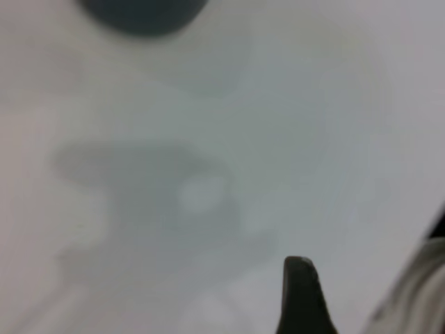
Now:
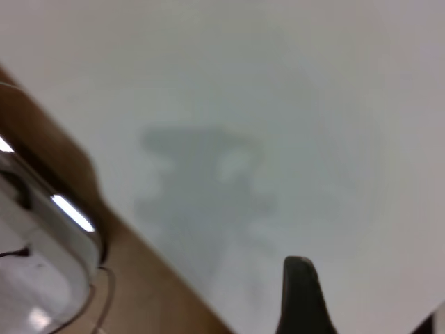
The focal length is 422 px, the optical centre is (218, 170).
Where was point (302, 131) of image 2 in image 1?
[100, 80]
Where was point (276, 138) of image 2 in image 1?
[49, 93]
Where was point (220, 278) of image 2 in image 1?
out of view
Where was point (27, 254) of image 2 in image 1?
out of view
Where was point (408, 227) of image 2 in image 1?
[290, 225]
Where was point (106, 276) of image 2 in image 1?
out of view
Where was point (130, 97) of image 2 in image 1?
out of view
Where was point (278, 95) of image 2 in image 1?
[43, 15]
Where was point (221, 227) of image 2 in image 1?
out of view
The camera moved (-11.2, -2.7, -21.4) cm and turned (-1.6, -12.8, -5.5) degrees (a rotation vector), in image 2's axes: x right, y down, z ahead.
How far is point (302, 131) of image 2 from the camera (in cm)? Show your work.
Same point in image 1: (100, 80)
Lens distortion: small
Without the rotation = (100, 80) rotated by (1.6, 12.8, 5.5) degrees = (206, 65)
Shift in x = 206 - 302 = -96 px
Pixels from centre = 206 - 218 = -12 px
Depth = (focal length · move right - pixels from centre · move ahead) / shift = (422 · (-11.2) - (-12) · (-21.4)) / (-96) = (-4726.4 - 256.8) / (-96) = -4983.2 / (-96) = 51.9 cm
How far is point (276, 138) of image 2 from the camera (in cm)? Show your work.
Same point in image 1: (49, 93)
Lens distortion: small
Without the rotation = (49, 93) rotated by (1.6, 12.8, 5.5) degrees = (158, 75)
Shift in x = 158 - 276 = -118 px
Pixels from centre = 158 - 218 = -60 px
Depth = (focal length · move right - pixels from centre · move ahead) / shift = (422 · (-11.2) - (-60) · (-21.4)) / (-118) = (-4726.4 - 1284) / (-118) = -6010.4 / (-118) = 50.9 cm
